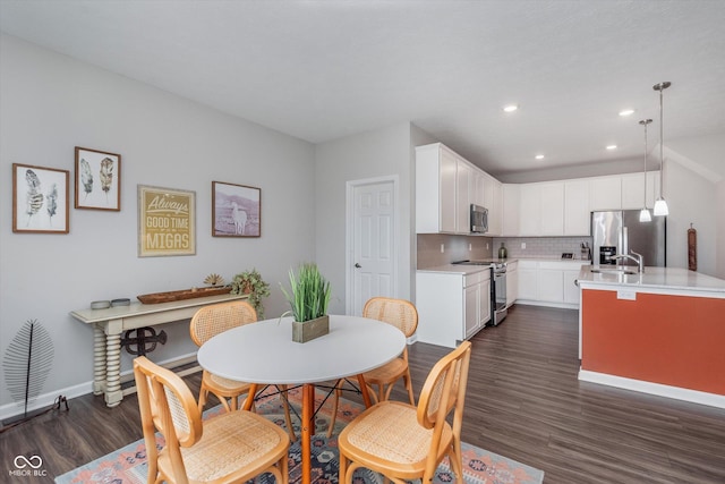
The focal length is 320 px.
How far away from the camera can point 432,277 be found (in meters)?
3.99

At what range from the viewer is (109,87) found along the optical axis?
2791 millimetres

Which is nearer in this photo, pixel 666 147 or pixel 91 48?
pixel 91 48

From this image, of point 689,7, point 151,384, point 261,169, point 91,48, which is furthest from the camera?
point 261,169

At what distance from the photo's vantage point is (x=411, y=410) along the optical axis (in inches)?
61.8

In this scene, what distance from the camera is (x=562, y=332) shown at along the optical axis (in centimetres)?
430

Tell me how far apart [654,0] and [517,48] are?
0.77 m

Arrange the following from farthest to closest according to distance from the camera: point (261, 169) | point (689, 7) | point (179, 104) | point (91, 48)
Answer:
1. point (261, 169)
2. point (179, 104)
3. point (91, 48)
4. point (689, 7)

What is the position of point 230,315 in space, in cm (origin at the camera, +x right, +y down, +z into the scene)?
(-92, 51, 223)

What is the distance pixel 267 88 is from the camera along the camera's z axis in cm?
311

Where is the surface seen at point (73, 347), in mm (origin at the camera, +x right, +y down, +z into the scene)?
(-2358, 858, 2619)

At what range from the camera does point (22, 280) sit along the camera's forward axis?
7.77ft

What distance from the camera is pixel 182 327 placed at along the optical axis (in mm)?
3324

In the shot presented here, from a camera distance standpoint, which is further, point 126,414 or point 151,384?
point 126,414

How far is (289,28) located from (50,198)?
224 centimetres

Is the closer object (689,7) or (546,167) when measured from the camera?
(689,7)

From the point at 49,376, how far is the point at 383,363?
278 centimetres

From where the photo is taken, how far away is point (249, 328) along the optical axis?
6.65ft

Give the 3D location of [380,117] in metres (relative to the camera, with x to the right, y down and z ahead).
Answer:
(0.21, -1.47, 3.79)

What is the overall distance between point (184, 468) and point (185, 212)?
9.04ft

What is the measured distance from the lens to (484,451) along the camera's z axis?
192cm

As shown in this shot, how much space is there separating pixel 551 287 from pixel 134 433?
20.3 ft

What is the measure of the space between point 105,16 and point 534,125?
4280 mm
